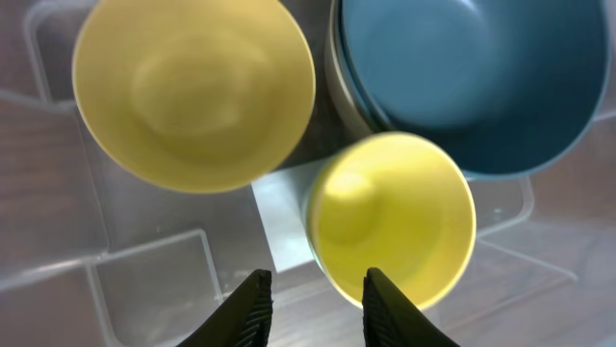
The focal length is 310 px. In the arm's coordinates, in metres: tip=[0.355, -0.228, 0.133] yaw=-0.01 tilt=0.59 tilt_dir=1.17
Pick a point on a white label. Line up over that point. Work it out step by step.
White label: pixel (280, 221)
Where the gripper would land: (262, 235)
Gap right in the image: about 0.013 m
Gap up in the image: about 0.010 m
Image right, in the arm's axes = (cos(yaw), sin(yaw)) = (cos(-0.01), sin(-0.01)) = (1.000, -0.010)
Image up, in the arm's axes = (-sin(yaw), cos(yaw)) = (0.010, 1.000)
Move = gap right * image right + gap up * image up = 0.013 * (1.000, -0.010) + 0.010 * (0.010, 1.000) = (0.013, 0.010) m
Goal = tip + move = (0.355, -0.228) + (0.013, 0.010) = (0.368, -0.218) m
Length of the move = sqrt(0.013^2 + 0.010^2) = 0.016 m
Lined up already (within 0.02 m)? 0.016 < 0.02, so yes
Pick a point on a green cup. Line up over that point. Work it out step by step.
Green cup: pixel (395, 222)
Where the gripper would land: (262, 235)
Gap right in the image: about 0.076 m
Gap up in the image: about 0.013 m
Image right, in the arm's axes = (cos(yaw), sin(yaw)) = (cos(-0.01), sin(-0.01)) = (1.000, -0.010)
Image up, in the arm's axes = (-sin(yaw), cos(yaw)) = (0.010, 1.000)
Move = gap right * image right + gap up * image up = 0.076 * (1.000, -0.010) + 0.013 * (0.010, 1.000) = (0.076, 0.012) m
Goal = tip + move = (0.355, -0.228) + (0.076, 0.012) = (0.431, -0.216) m
Length of the move = sqrt(0.076^2 + 0.012^2) = 0.077 m
Lined up already (within 0.02 m)? 0.077 >= 0.02, so no
